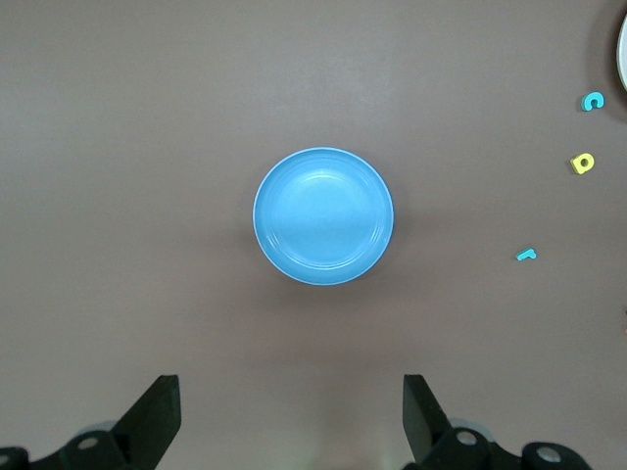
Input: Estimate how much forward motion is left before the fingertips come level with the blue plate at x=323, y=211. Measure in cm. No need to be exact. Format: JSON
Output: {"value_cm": 39}
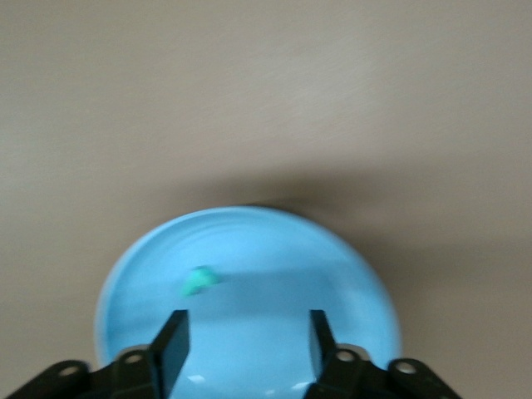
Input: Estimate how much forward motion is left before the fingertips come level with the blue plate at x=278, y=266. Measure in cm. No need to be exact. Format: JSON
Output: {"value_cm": 5}
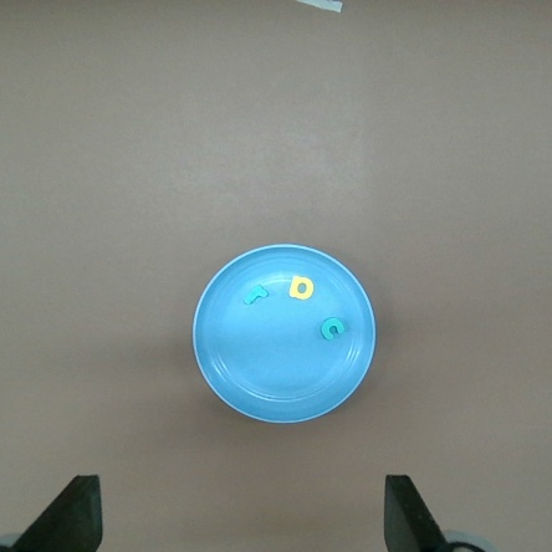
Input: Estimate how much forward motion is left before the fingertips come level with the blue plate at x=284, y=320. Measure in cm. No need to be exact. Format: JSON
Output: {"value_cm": 38}
